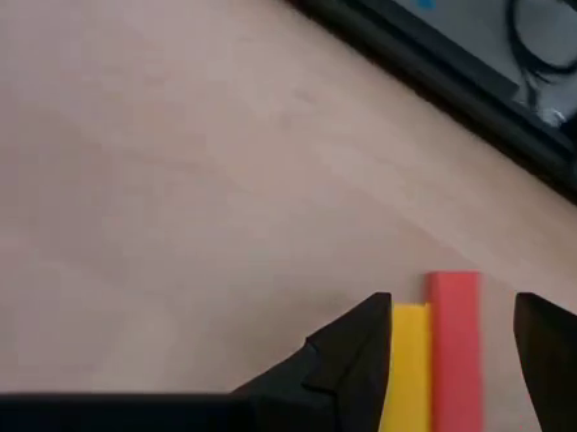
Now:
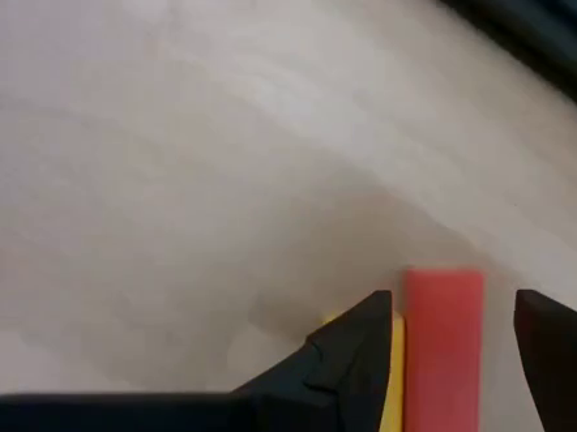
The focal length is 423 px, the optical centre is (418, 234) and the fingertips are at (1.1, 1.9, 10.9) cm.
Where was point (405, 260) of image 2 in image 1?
[422, 266]
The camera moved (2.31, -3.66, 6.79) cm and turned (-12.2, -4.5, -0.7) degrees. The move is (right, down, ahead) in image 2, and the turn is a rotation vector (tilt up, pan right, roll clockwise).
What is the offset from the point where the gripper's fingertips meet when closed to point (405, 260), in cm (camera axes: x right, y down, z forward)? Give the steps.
In image 1: (422, 266)
Lens distortion: small
With the camera's turn undone = (422, 266) rotated by (12.2, 4.5, 0.7) degrees = (456, 176)
Disparity in y = 176 - 260 = -84 px
Pixels from centre = 176 - 234 = -58 px
Depth = (focal length * move down - pixels from centre * move ahead) / disparity = (423 * (-3.66) - (-58) * 6.79) / (-84) = (-1548.18 - (-393.82)) / (-84) = -1154.36 / (-84) = 13.7 cm
Right of the camera = (x - centre x) * depth / focal length = (405 - 418) * 13.7 / 423 = -0.4 cm
Down from the camera = (y - centre y) * depth / focal length = (260 - 234) * 13.7 / 423 = 0.8 cm
Offset = (right, down, depth) - fingertips = (-0.4, 0.8, 13.7) - (1.1, 1.9, 10.9) = (-1.5, -1.1, 2.8) cm
Would the fingertips close on that exact spot? no
